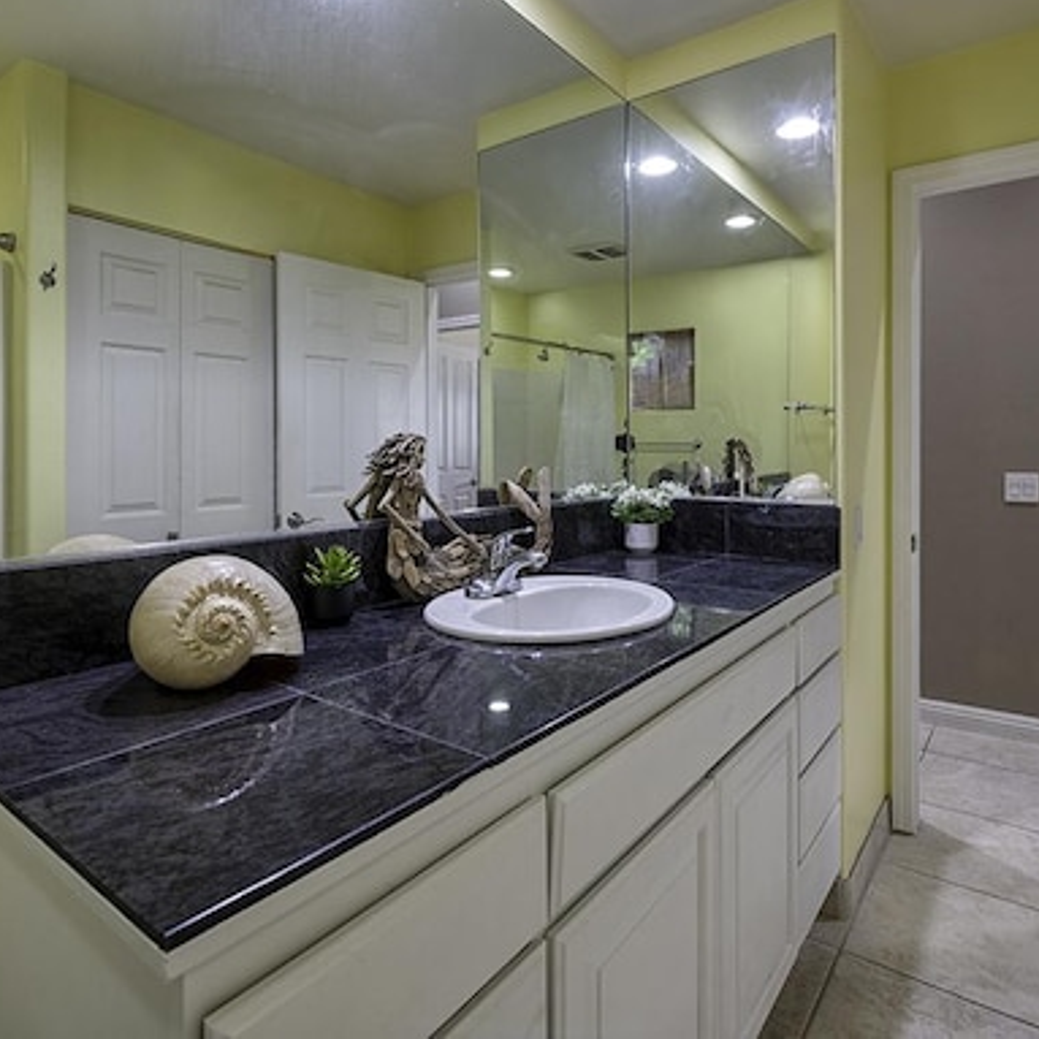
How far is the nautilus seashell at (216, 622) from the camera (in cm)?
93.5
